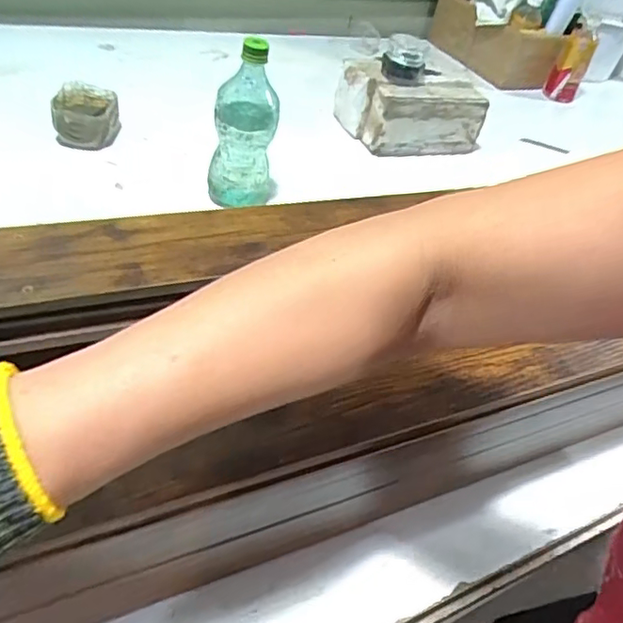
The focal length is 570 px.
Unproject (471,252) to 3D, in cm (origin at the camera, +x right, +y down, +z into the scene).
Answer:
(7.1, -2.6, 25.5)

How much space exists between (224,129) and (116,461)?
0.550m

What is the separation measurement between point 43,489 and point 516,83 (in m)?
1.450

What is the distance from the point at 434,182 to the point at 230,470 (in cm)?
155.3

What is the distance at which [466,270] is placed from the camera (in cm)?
25.8

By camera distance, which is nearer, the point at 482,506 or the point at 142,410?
the point at 142,410

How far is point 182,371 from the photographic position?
225mm

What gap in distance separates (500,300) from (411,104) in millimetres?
748

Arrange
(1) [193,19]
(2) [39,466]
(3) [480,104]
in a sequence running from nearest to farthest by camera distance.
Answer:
(2) [39,466], (3) [480,104], (1) [193,19]

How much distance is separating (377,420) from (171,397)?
0.174m

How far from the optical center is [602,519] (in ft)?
1.718

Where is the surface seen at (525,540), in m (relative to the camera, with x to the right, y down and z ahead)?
(0.182, 0.195, 0.487)

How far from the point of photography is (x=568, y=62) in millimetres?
1295

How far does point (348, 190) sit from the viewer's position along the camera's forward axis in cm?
167.0

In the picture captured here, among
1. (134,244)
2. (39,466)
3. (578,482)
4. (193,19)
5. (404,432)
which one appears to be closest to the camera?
(39,466)

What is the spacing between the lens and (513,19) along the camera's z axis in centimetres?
127.9

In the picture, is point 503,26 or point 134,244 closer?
point 134,244

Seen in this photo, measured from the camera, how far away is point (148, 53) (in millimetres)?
1098

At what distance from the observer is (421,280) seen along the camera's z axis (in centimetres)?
26.7

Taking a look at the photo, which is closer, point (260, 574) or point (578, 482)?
point (260, 574)

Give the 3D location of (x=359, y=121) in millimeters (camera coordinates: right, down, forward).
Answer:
(83, -324, 978)

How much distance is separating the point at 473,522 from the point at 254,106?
21.30 inches

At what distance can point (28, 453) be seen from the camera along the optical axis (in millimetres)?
199
